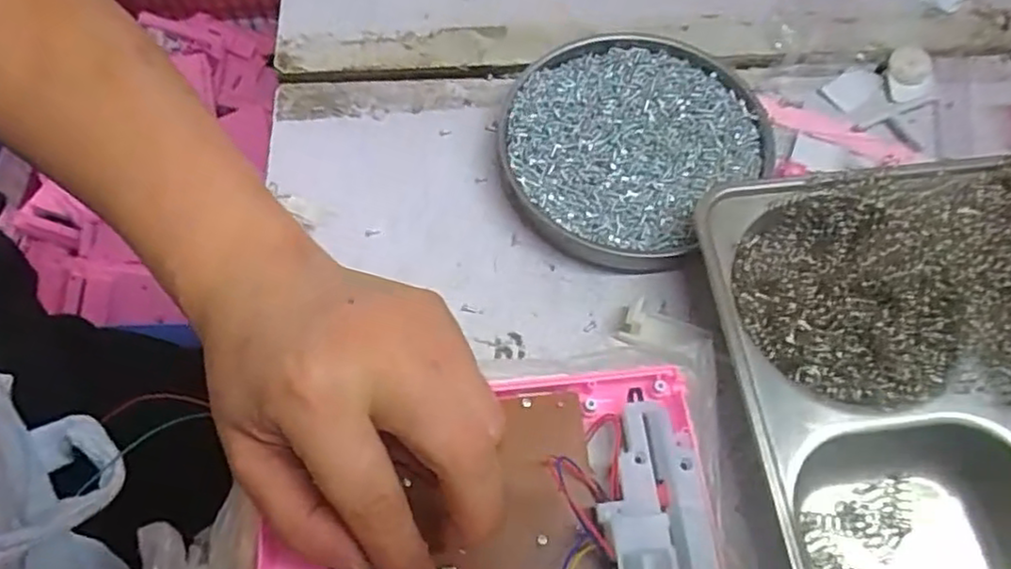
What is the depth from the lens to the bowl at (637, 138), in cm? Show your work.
Edges: (499, 152), (775, 153)
Real size across the view ≈ 14.4 cm
Apparent size = √((775 − 499)² + (153 − 152)²) = 276 px
Focal length ≈ 680 px
Distance from the camera = focal length × real size ÷ apparent size = 680 × 14.4 ÷ 276 = 35.5 cm
